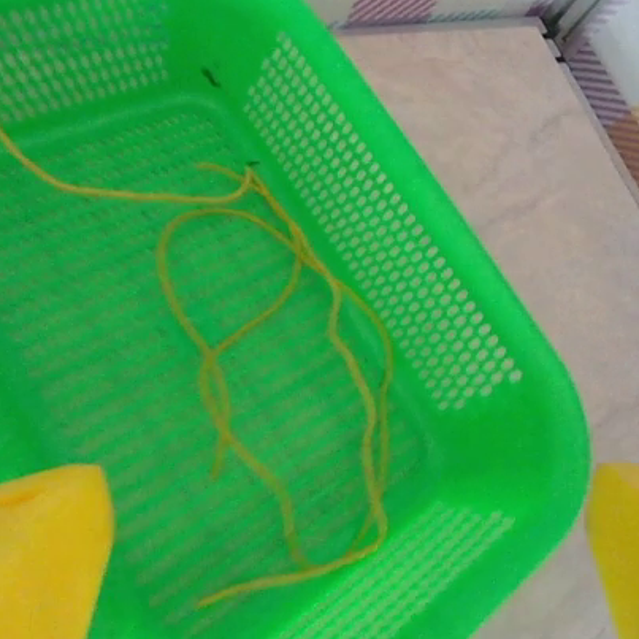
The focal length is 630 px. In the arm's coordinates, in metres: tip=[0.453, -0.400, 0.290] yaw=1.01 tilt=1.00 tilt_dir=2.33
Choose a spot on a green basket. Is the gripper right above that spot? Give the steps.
Green basket: pixel (563, 433)
Where the gripper would land: (163, 569)
Offset right in the image ≈ 0.175 m
Offset up in the image ≈ 0.058 m
Image right, in the arm's axes = (cos(yaw), sin(yaw)) = (cos(1.01), sin(1.01)) = (0.532, 0.847)
Image up, in the arm's axes = (-sin(yaw), cos(yaw)) = (-0.847, 0.532)
Move = offset right × image right + offset up × image up = 0.175 × (0.532, 0.847) + 0.058 × (-0.847, 0.532) = (0.044, 0.179) m
Target = tip + move = (0.453, -0.400) + (0.044, 0.179) = (0.497, -0.221) m
Length of the move = √(0.044² + 0.179²) = 0.184 m
Lined up (within 0.02 m)? 0.184 ≥ 0.02, so no
